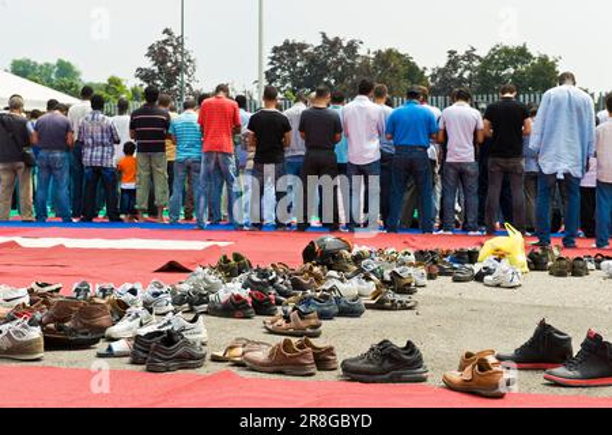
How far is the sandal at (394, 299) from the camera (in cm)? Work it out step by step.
Opposite edges: (364, 301), (417, 301)
Real size across the view ≈ 39.5 cm
Size in pixels = 417 − 364 = 53 px
Focal length ≈ 1040 px
Depth = focal length × real size ÷ size in pixels = 1040 × 39.5 ÷ 53 = 775.1 cm
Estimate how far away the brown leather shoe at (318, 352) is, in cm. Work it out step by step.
Opposite edges: (304, 336), (333, 370)
Real size across the view ≈ 23.4 cm
Size in pixels = √((333 − 304)² + (370 − 336)²) = 45 px
Depth = focal length × real size ÷ size in pixels = 1040 × 23.4 ÷ 45 = 540.8 cm
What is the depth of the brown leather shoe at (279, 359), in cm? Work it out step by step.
Opposite edges: (241, 359), (316, 366)
Real size across the view ≈ 38.4 cm
Size in pixels = √((316 − 241)² + (366 − 359)²) = 75 px
Depth = focal length × real size ÷ size in pixels = 1040 × 38.4 ÷ 75 = 532.5 cm
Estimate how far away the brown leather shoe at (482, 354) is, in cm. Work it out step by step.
Opposite edges: (457, 366), (500, 361)
Real size across the view ≈ 21.2 cm
Size in pixels = √((500 − 457)² + (366 − 361)²) = 43 px
Depth = focal length × real size ÷ size in pixels = 1040 × 21.2 ÷ 43 = 512.7 cm
